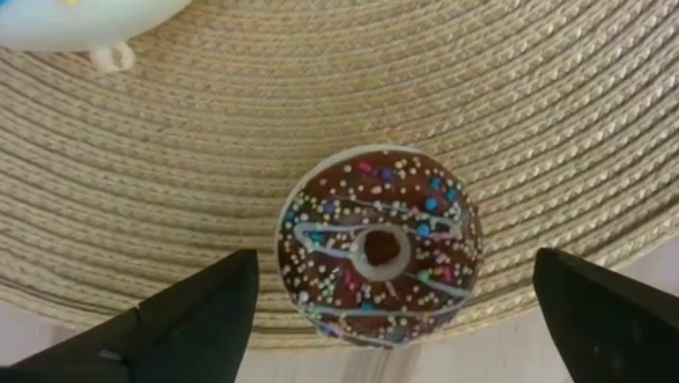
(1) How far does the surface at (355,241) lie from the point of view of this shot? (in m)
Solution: 0.097 meters.
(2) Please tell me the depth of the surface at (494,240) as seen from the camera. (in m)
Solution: 0.113 meters.
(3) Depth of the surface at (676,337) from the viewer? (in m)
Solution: 0.065 meters.
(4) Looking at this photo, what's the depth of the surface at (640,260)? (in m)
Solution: 0.116 meters.
